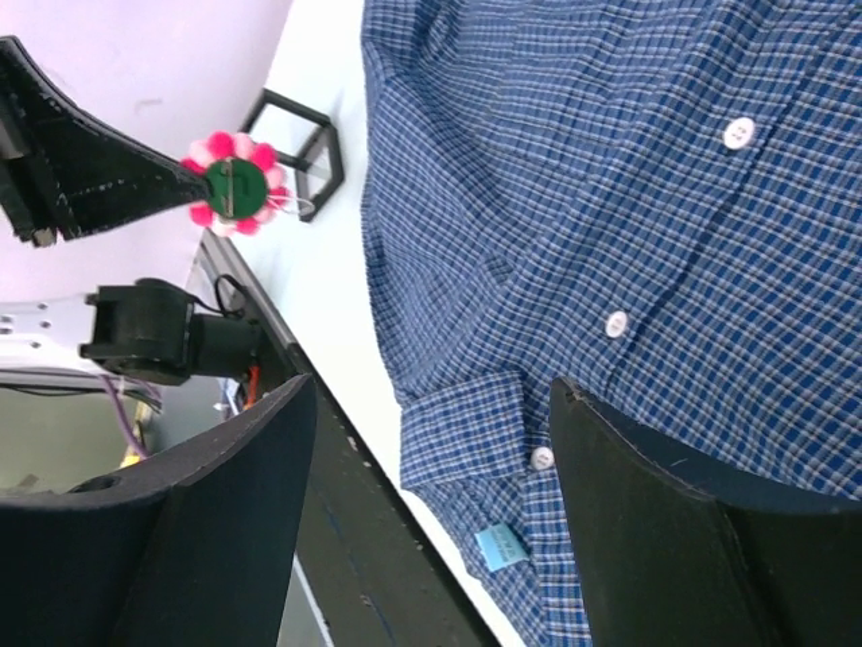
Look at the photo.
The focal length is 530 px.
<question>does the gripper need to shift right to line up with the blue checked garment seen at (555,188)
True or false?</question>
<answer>True</answer>
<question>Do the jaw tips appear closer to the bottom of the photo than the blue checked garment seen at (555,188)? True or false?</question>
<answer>True</answer>
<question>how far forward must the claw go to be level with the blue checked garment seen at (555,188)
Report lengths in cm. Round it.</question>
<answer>About 16 cm</answer>
